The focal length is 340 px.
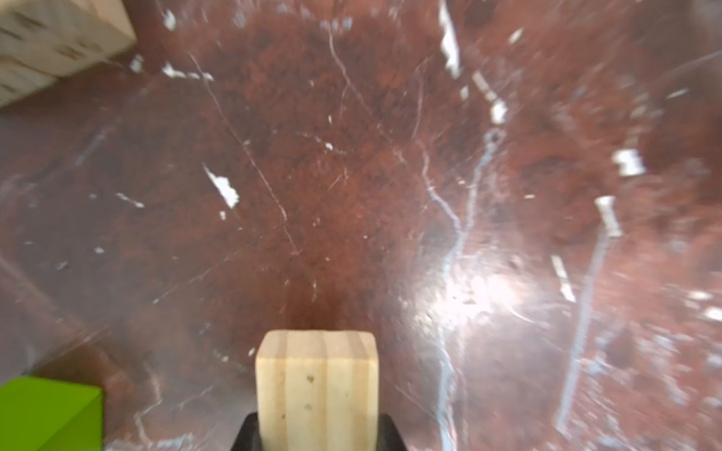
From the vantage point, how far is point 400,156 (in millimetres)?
101

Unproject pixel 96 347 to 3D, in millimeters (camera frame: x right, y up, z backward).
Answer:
(-87, -38, -101)

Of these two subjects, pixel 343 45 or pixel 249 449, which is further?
pixel 343 45

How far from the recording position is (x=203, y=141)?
9.6cm

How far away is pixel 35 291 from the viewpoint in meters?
0.097

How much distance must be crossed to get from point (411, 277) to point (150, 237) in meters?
0.081

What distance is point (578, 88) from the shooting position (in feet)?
0.337

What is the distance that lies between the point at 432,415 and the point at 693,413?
8.7cm

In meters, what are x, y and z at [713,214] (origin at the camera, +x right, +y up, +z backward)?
(0.104, 0.003, -0.111)

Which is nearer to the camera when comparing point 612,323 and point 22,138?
point 22,138

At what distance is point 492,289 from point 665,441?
0.081 metres

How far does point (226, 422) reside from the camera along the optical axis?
108 millimetres

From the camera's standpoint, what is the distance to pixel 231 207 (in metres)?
0.099

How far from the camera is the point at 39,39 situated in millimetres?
74

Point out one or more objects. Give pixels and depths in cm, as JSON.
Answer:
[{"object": "marble floor", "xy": [370, 154], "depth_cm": 10.0}, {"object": "tan block", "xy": [317, 387], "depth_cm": 7.6}]

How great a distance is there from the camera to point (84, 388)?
10.1cm

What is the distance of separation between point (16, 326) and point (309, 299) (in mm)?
97
